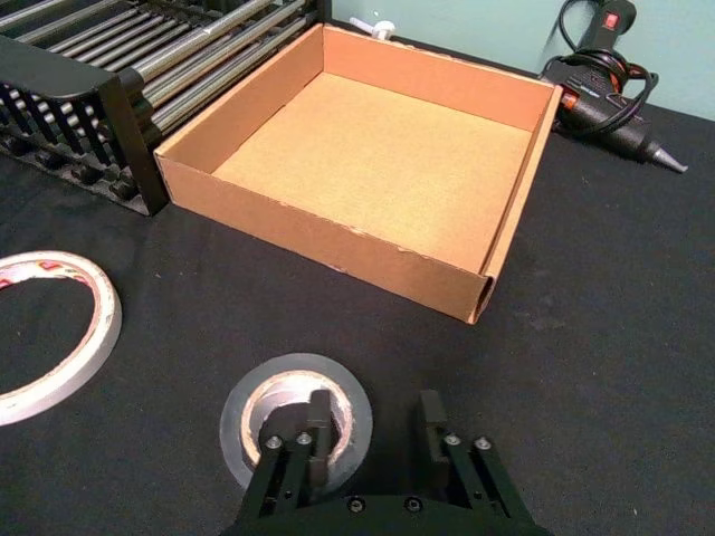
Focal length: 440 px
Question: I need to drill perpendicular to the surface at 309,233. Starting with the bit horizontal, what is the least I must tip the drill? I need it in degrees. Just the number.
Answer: 1

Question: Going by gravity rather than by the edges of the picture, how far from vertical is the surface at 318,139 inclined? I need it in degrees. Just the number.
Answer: 89

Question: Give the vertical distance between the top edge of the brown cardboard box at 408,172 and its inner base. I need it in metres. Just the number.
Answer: 0.037

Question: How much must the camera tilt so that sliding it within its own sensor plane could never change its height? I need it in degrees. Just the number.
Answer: 39

